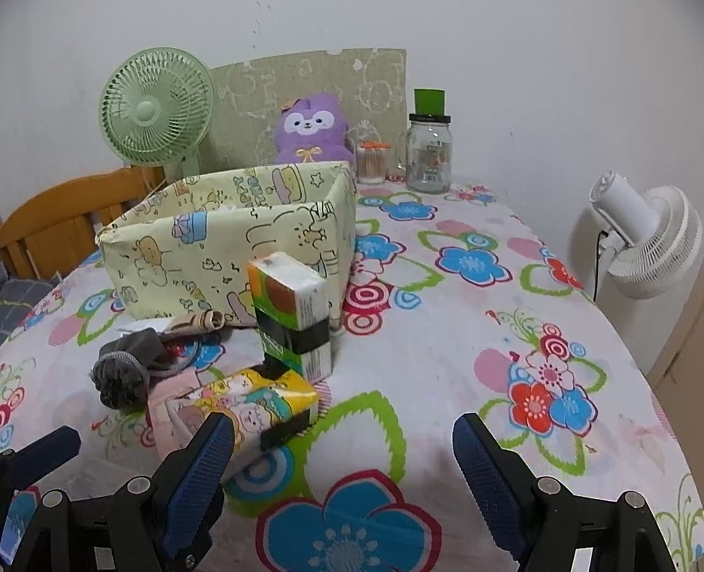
<question>need distance the grey drawstring pouch at column 128, row 366 to the upright orange-green tissue pack at column 291, row 311
[cm] Number only.</question>
<answer>11.6</answer>
<question>need distance pixel column 324, row 172 to the yellow cartoon-print fabric box at column 217, row 251
[cm] Number only.</question>
<answer>16.0</answer>
<question>need distance pixel column 478, row 234 to the yellow cartoon tissue pack at column 249, row 407
[cm] Number only.</question>
<answer>35.7</answer>
<question>need distance pixel column 107, row 479 to pixel column 455, row 145
[cm] Number only.</question>
<answer>75.2</answer>
<question>need distance pixel column 569, row 284 to pixel column 218, row 89
[cm] Number only.</question>
<answer>73.0</answer>
<question>Tell me the distance from the viewpoint to the grey drawstring pouch at column 128, row 366. [cm] Number only.</question>
<answer>17.3</answer>
<question>The yellow cartoon-print fabric box at column 217, row 251 vs the yellow cartoon tissue pack at column 249, row 407, which is nearer the lens?</question>
<answer>yellow cartoon tissue pack</answer>
